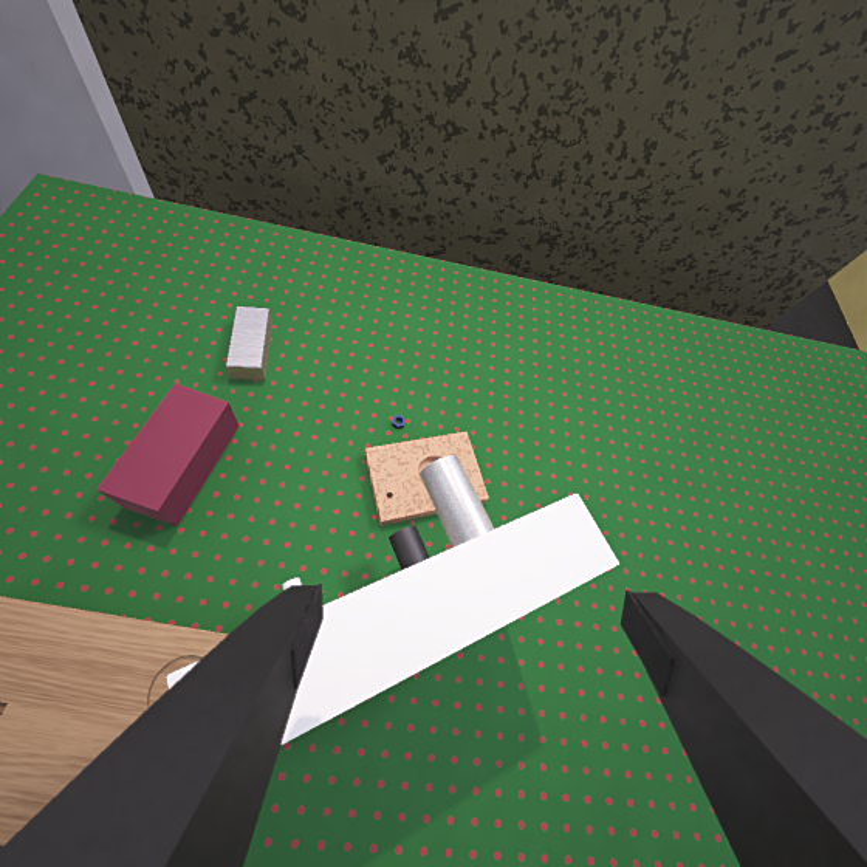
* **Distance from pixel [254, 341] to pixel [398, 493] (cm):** 17
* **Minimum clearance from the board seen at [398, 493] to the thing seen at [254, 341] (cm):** 10
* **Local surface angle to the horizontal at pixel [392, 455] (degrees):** 0
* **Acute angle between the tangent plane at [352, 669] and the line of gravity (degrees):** 90
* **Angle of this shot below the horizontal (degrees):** 61
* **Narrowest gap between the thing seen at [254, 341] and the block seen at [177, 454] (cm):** 3
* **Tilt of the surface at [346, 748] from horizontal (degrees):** 0
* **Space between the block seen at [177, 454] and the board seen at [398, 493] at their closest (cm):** 10
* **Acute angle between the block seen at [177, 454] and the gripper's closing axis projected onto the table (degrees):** 74
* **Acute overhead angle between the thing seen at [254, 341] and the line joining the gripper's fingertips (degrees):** 85
